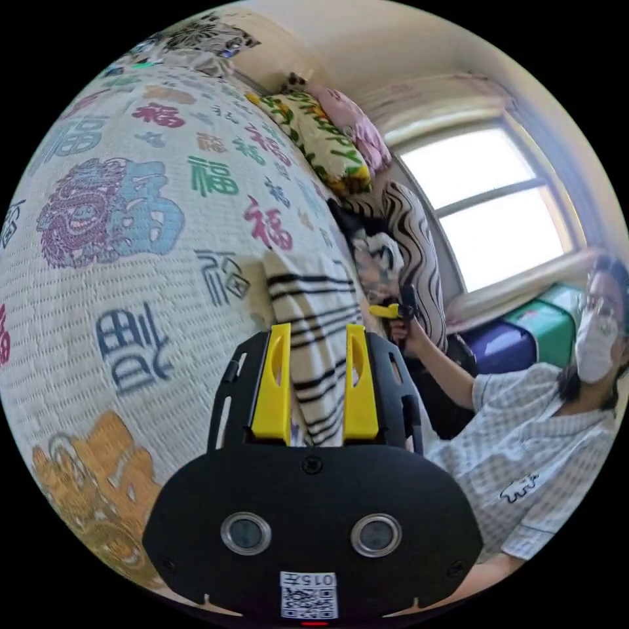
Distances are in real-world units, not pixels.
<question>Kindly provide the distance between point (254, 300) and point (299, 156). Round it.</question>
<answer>approx. 82 cm</answer>
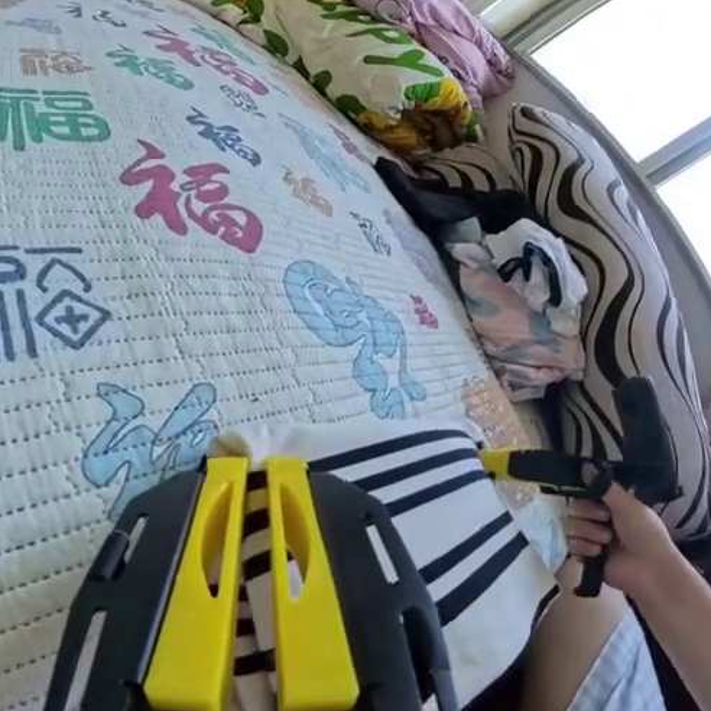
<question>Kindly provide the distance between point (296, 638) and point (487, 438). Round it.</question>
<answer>approx. 38 cm</answer>
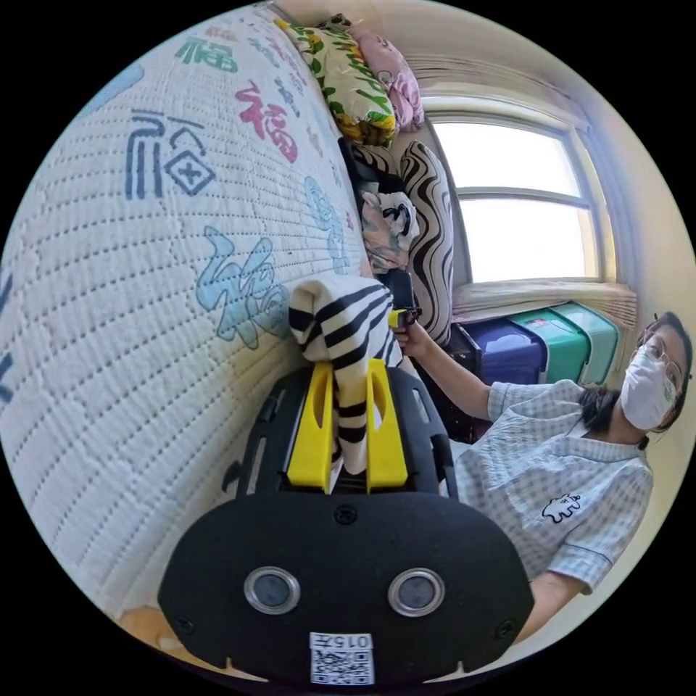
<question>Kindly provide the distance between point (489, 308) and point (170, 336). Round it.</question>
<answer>approx. 121 cm</answer>
